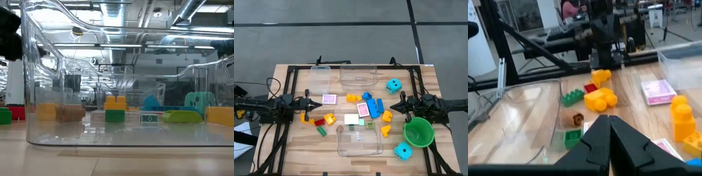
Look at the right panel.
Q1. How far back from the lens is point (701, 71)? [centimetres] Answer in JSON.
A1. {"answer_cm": 50.4}

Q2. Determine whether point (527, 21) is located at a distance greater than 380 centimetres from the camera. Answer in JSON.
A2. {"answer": true}

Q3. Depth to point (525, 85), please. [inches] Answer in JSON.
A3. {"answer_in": 30.1}

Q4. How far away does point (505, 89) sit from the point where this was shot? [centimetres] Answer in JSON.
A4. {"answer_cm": 73.0}

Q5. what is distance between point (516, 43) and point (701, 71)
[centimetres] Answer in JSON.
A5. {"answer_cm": 65.6}

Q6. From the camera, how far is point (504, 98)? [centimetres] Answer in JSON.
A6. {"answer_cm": 67.9}

